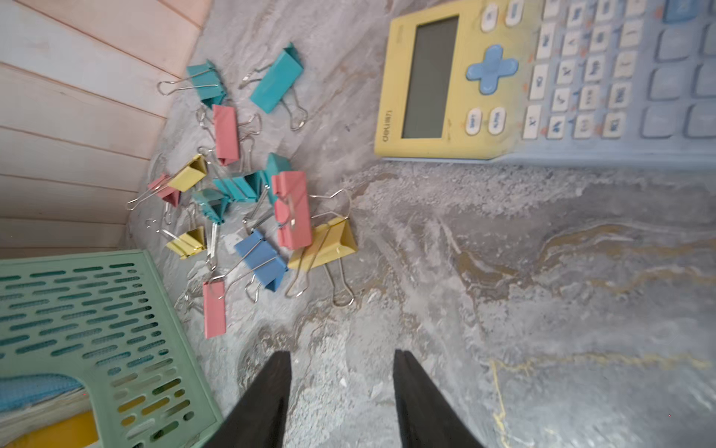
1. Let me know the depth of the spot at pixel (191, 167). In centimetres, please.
Close to 28.9 centimetres.
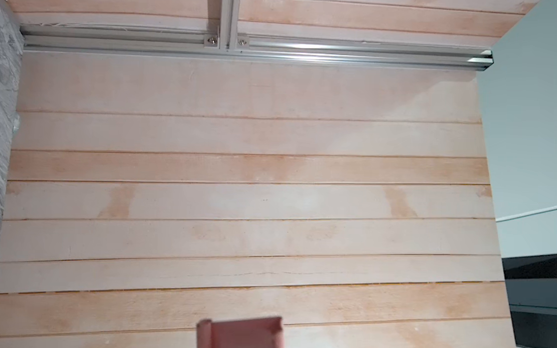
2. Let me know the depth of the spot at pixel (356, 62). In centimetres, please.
Close to 74.6 centimetres.
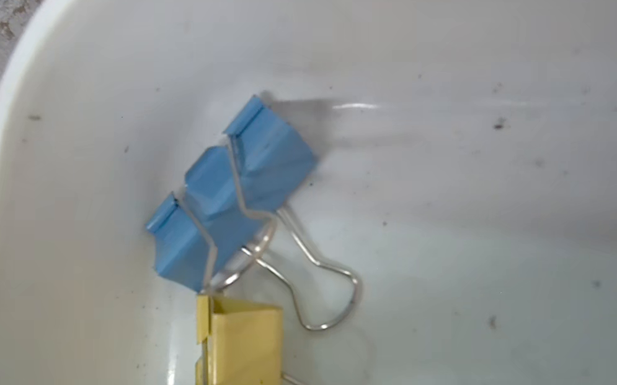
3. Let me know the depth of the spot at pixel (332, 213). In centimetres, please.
Close to 12.3 centimetres.
